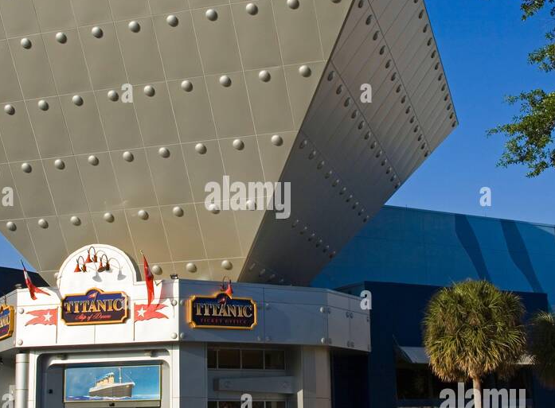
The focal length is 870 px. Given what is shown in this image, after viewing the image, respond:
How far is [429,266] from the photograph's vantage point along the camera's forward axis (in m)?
58.2

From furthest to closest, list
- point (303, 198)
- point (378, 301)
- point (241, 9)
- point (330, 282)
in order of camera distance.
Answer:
point (330, 282), point (378, 301), point (303, 198), point (241, 9)

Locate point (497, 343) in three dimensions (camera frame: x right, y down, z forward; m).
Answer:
(7.69, 4.91, 30.66)

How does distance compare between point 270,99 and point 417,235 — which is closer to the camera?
point 270,99

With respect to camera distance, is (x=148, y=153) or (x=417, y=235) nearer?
(x=148, y=153)

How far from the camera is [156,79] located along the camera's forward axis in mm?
28902

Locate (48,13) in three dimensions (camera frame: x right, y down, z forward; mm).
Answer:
(-7381, -6141, 28153)

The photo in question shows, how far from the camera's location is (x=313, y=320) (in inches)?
1326

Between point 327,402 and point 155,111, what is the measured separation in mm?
13778

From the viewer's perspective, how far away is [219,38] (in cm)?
2767

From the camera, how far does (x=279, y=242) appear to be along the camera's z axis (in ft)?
110

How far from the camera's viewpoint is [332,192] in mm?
34789

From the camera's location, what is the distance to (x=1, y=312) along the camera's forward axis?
112ft

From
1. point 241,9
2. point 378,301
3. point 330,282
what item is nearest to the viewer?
point 241,9

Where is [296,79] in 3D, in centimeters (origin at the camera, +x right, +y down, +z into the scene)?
(60, -392, 2779)

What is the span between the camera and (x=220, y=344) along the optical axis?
32.9 meters

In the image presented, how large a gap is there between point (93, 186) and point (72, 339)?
5.68 meters

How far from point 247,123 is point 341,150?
16.6ft

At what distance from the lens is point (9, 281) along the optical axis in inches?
1831

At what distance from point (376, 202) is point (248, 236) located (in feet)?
36.1

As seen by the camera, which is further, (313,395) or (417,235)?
(417,235)

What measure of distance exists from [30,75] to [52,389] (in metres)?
11.6

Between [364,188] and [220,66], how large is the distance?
12.2m
